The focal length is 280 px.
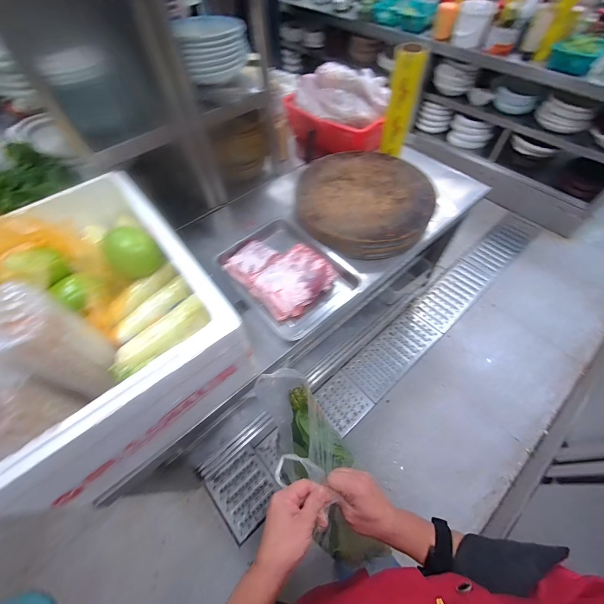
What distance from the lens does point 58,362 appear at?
1.473 ft

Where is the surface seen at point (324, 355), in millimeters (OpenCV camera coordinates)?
(107, 255, 1344)

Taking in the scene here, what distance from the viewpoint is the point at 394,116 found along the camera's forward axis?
100.8 cm

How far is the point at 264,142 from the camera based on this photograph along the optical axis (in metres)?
1.088

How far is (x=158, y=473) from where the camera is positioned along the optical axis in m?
0.942

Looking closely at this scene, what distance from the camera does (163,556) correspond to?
125.6 centimetres

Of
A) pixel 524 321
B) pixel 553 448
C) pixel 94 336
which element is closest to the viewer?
pixel 94 336

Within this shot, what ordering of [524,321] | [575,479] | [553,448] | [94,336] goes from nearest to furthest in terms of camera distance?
[94,336]
[575,479]
[553,448]
[524,321]

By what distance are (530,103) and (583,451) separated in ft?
6.895

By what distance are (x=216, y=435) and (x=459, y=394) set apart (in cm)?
124.8

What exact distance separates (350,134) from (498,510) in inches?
65.22

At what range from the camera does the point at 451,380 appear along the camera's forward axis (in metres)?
1.542

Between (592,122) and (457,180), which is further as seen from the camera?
(592,122)

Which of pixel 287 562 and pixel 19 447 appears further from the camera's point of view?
pixel 19 447

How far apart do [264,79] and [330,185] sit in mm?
390

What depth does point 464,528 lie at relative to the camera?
1175 mm

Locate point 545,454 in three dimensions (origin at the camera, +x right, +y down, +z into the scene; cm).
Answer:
(107.0, 66.8, 123.6)

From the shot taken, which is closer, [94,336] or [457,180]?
[94,336]

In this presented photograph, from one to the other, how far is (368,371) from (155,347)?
1.231 meters

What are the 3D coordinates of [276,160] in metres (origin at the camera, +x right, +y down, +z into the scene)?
(-0.105, -0.580, 1.154)

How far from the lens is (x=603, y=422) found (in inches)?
43.75

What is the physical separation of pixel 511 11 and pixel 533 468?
2536 mm

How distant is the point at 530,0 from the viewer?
164.7 cm
